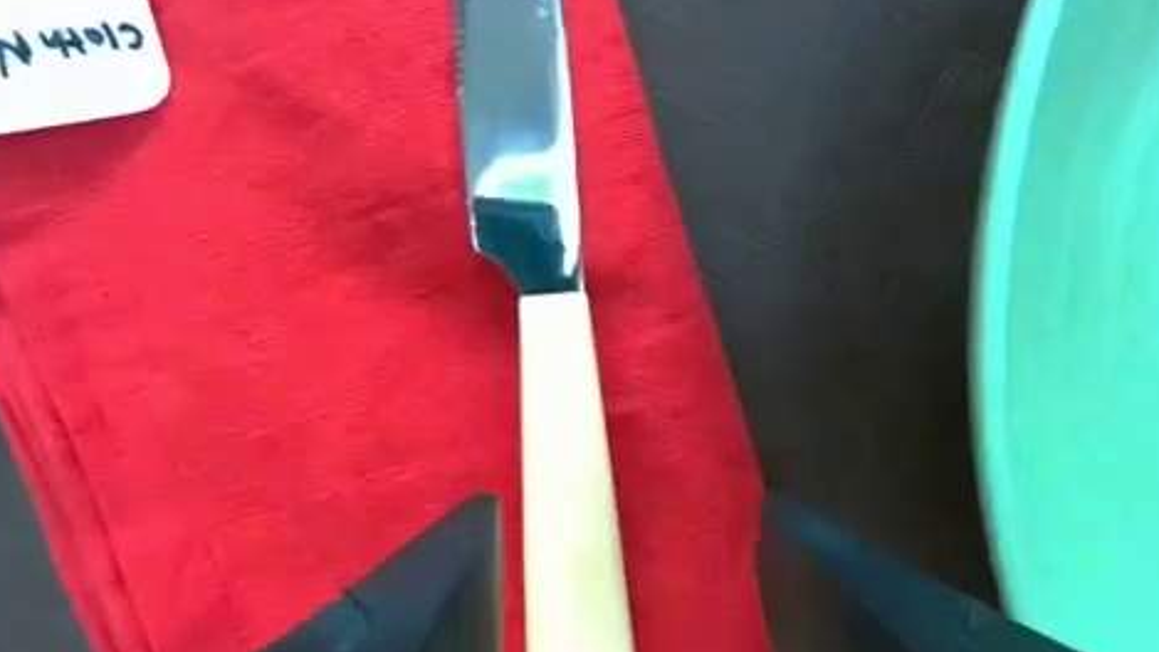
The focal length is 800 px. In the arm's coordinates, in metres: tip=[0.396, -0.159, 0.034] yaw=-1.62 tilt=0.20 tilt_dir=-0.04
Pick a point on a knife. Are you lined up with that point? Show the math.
Knife: pixel (562, 443)
Where the gripper would land: (632, 496)
Error right in the image ≈ -0.012 m
Error up in the image ≈ 0.010 m
Image right, in the arm's axes = (cos(yaw), sin(yaw)) = (cos(-1.62), sin(-1.62)) = (-0.049, -0.999)
Image up, in the arm's axes = (-sin(yaw), cos(yaw)) = (0.999, -0.049)
Move = error right * image right + error up * image up = -0.012 * (-0.049, -0.999) + 0.010 * (0.999, -0.049) = (0.011, 0.011) m
Goal = tip + move = (0.396, -0.159) + (0.011, 0.011) = (0.407, -0.148) m
Length of the move = sqrt(0.011^2 + 0.011^2) = 0.016 m
Lined up (within 0.02 m)? 0.016 < 0.02, so yes
